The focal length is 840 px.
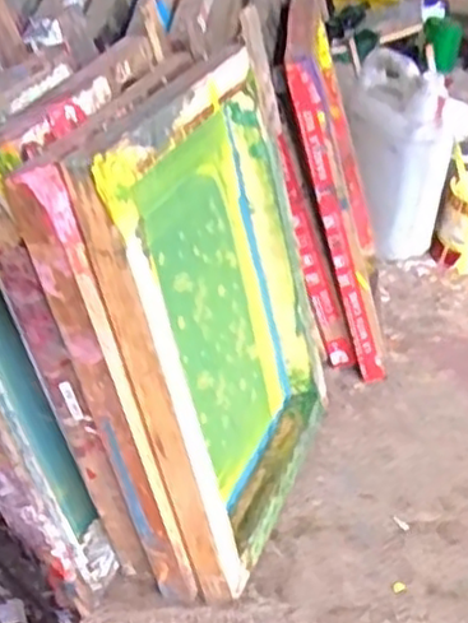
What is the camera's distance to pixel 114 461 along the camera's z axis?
76.4 centimetres

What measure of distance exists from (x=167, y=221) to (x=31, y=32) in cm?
28.0

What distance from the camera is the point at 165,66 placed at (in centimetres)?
86.5

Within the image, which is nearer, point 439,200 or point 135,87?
point 135,87

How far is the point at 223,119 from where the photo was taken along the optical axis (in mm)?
911

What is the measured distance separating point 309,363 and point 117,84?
0.42 meters

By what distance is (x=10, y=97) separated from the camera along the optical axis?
2.441 ft

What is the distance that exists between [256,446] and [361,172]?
0.55 meters

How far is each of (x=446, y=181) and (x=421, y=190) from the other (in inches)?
2.01

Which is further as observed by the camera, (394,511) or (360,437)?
(360,437)

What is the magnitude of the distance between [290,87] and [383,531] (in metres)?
0.51

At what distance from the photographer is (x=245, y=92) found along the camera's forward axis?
892mm

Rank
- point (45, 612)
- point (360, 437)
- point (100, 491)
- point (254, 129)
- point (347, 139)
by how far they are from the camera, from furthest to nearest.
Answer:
1. point (347, 139)
2. point (360, 437)
3. point (254, 129)
4. point (100, 491)
5. point (45, 612)

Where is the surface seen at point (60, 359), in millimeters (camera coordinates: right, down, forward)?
(-147, 42, 714)

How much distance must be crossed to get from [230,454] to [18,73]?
0.43 m

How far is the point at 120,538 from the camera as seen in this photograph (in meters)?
0.82

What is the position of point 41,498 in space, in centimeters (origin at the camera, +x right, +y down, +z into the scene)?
(-17.1, 16.6, 73.1)

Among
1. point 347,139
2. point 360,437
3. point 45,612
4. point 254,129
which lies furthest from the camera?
point 347,139

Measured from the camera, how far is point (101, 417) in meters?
0.74

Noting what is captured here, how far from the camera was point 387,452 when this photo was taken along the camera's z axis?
41.06 inches

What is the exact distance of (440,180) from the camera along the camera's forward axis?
1.36 metres

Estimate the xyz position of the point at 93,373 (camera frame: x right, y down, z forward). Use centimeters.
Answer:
(-11.9, 5.4, 71.3)

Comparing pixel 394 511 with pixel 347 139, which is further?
pixel 347 139
